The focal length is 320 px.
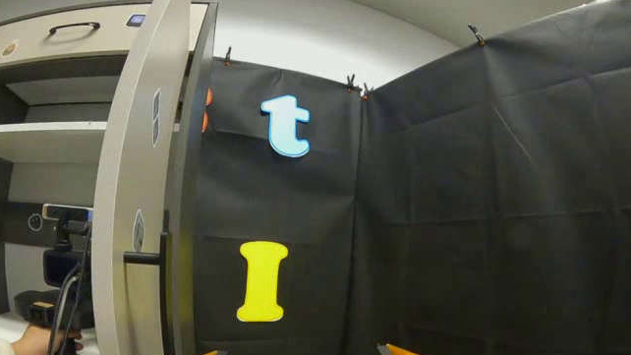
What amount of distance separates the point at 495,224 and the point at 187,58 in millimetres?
788

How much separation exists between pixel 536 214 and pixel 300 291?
0.824 metres

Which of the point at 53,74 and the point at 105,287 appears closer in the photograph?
the point at 105,287

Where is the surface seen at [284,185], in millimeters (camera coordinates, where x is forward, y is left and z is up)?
(1143, 112, -32)

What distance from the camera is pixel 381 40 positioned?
2851mm

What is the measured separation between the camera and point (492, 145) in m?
0.764

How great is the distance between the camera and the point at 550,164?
0.603m

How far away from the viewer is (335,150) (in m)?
1.276

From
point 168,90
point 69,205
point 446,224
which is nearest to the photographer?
point 168,90

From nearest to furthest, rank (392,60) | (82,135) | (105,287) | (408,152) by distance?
1. (105,287)
2. (82,135)
3. (408,152)
4. (392,60)

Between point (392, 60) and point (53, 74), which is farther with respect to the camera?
point (392, 60)

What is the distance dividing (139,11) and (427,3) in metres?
3.384

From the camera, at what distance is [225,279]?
960 mm

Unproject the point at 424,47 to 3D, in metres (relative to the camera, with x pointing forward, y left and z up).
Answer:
(3.154, -1.227, 1.681)

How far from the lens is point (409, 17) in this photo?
3134 millimetres

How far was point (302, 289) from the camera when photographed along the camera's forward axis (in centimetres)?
106.8

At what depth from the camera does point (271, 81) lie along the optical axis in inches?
49.52

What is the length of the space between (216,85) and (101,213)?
3.533 feet

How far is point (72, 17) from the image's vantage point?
1.367 ft

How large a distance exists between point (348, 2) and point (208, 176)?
2.874 meters

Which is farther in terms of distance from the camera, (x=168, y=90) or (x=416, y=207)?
(x=416, y=207)

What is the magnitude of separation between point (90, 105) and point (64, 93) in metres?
0.104

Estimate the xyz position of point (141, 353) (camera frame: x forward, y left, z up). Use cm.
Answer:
(19.4, 14.5, -16.3)
